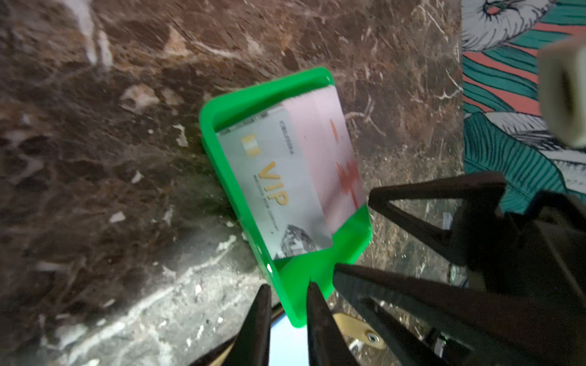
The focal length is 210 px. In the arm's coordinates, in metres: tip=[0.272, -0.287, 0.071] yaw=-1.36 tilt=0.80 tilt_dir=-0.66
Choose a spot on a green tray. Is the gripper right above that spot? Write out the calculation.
Green tray: pixel (290, 272)
Going straight down, the gripper lands at: (231, 258)
Offset right in the image ≈ 0.043 m
Offset up in the image ≈ -0.017 m
Image right, in the arm's axes = (cos(yaw), sin(yaw)) = (cos(-1.36), sin(-1.36)) = (0.209, -0.978)
Image up, in the arm's axes = (-sin(yaw), cos(yaw)) = (0.978, 0.209)
Move = offset right * image right + offset up * image up = 0.043 * (0.209, -0.978) + (-0.017) * (0.978, 0.209) = (-0.008, -0.046) m
Goal = tip + move = (0.272, -0.287) + (-0.008, -0.046) = (0.264, -0.333) m
Distance to move = sqrt((-0.008)^2 + (-0.046)^2) = 0.047 m
Lined up (within 0.02 m)? 0.047 >= 0.02, so no
